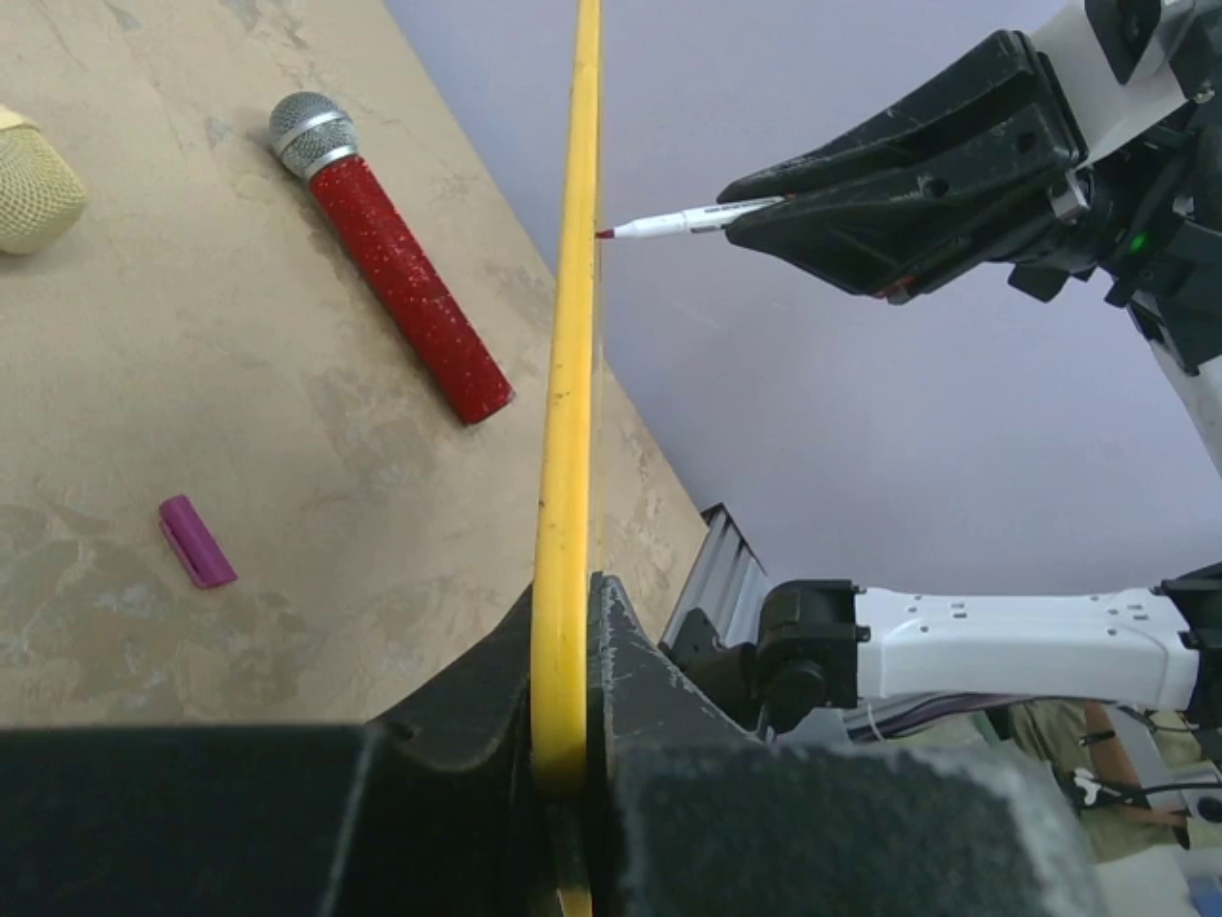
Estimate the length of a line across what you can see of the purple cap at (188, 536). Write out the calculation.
Physical span ≈ 4.1 cm
Endpoints: (166, 500), (218, 585)
Span in pixels = √((218 − 166)² + (585 − 500)²) = 100 px
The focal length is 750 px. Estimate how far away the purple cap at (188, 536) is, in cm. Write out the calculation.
Distance = focal length × physical span / span in pixels = 750 × 4.1 / 100 = 30.7 cm
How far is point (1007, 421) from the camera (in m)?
0.709
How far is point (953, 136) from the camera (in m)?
0.291
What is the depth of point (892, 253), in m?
0.318
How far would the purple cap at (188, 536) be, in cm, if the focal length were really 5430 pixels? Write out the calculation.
Distance = focal length × physical span / span in pixels = 5430 × 4.1 / 100 = 222.6 cm
